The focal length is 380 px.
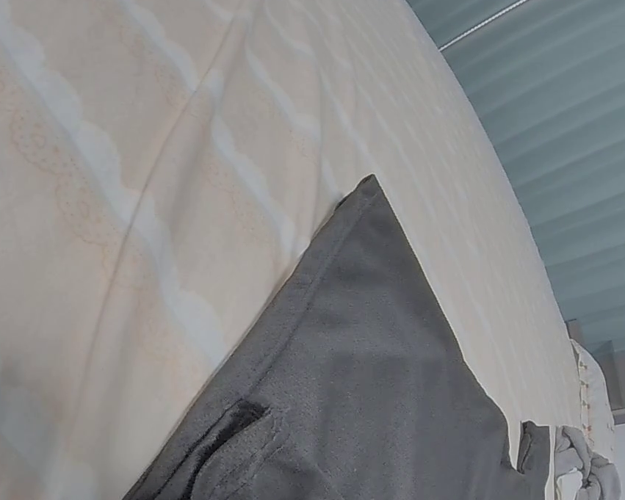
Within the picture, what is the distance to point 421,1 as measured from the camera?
52.59 inches

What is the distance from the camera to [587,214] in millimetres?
1482

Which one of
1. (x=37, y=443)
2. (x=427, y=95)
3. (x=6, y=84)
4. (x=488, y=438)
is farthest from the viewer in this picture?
(x=427, y=95)

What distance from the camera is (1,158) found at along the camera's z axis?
98 mm

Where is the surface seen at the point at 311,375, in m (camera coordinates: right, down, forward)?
(0.001, 0.055, 0.162)

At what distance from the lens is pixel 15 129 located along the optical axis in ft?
0.344

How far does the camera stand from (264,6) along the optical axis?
0.951ft

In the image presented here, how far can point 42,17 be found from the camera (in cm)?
12.9

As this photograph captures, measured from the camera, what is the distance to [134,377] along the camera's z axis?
10.7cm

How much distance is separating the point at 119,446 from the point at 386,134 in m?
0.351

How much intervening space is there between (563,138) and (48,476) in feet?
5.778

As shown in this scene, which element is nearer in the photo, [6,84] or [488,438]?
[6,84]

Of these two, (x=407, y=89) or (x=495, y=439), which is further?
(x=407, y=89)

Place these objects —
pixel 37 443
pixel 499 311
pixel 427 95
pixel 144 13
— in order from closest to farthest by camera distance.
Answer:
1. pixel 37 443
2. pixel 144 13
3. pixel 499 311
4. pixel 427 95

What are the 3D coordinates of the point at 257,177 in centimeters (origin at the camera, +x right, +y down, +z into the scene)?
(-2.7, -3.7, 19.4)

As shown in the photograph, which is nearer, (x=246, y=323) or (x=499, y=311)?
(x=246, y=323)

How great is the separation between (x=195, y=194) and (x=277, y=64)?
5.95 inches

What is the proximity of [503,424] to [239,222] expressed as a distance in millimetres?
306

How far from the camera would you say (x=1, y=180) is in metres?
0.096

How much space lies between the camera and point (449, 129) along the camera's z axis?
25.33 inches

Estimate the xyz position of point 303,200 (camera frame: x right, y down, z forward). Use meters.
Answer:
(-0.005, -0.028, 0.217)

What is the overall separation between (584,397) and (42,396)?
1594 mm

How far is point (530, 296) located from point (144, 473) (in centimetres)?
83.1
